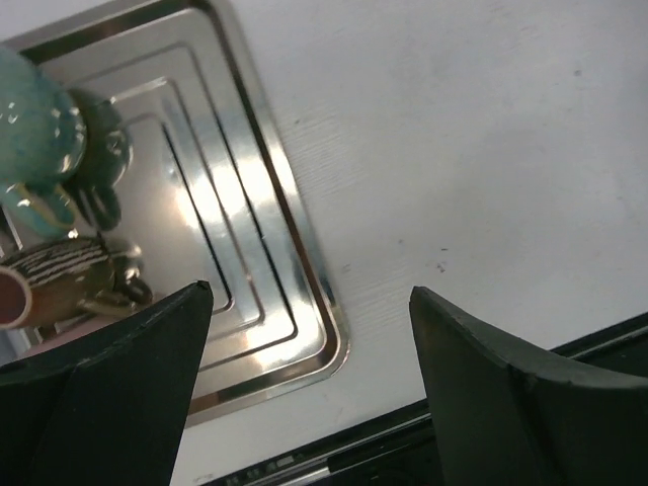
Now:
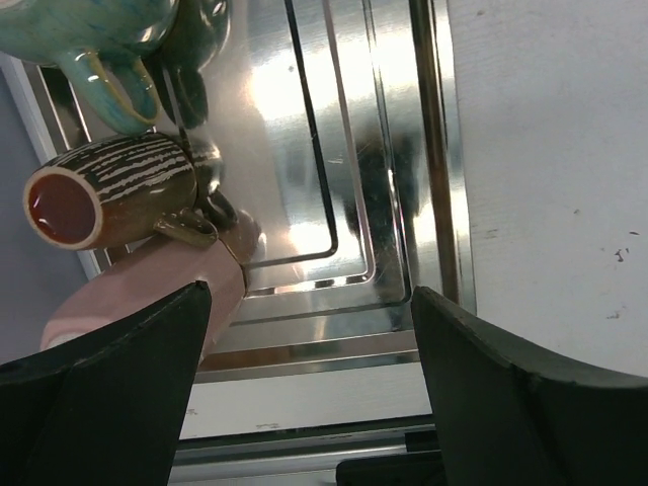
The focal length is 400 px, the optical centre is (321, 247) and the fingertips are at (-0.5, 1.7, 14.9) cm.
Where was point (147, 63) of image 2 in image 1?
[66, 187]
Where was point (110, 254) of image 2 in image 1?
[41, 333]
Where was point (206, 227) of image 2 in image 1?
[123, 302]
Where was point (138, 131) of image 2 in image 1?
[59, 235]
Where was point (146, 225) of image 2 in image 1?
[70, 304]
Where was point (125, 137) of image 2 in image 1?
[49, 241]
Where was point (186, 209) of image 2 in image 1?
[105, 290]
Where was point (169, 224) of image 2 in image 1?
[91, 303]
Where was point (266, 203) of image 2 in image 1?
[175, 279]
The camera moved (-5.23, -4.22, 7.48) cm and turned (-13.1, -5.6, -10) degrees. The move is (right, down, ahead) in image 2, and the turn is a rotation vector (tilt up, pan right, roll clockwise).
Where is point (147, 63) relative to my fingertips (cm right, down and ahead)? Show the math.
In image 1: (66, 187)
Lens distortion: small, but there's too little parallax to triangulate reliably
Depth: about 24.9 cm
Right of the camera: about -11.0 cm
Down from the camera: about -11.6 cm
From the fingertips = (right, down, depth) - fingertips = (-11.0, -11.6, 24.9) - (-0.5, 1.7, 14.9) = (-10.5, -13.3, 10.0) cm
If I closed now, would that point be between the fingertips? no
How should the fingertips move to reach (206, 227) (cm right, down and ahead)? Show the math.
In image 1: (123, 302)
Lens distortion: small
Corrected for the turn = (123, 302) rotated by (13.1, 5.6, 10) degrees = (170, 180)
Disparity in y = 180 - 227 = -47 px
Pixels from centre = 180 - 247 = -67 px
Depth = (focal length * move down - pixels from centre * move ahead) / disparity = (400 * (-4.22) - (-67) * 7.48) / (-47) = (-1688 - (-501.16)) / (-47) = -1186.84 / (-47) = 25.3 cm
Right of the camera = (x - centre x) * depth / focal length = (206 - 321) * 25.3 / 400 = -7.3 cm
Down from the camera = (y - centre y) * depth / focal length = (227 - 247) * 25.3 / 400 = -1.3 cm
From the fingertips = (right, down, depth) - fingertips = (-7.3, -1.3, 25.3) - (-0.5, 1.7, 14.9) = (-6.8, -3.0, 10.4) cm
If I closed now, would that point be between the fingertips? no
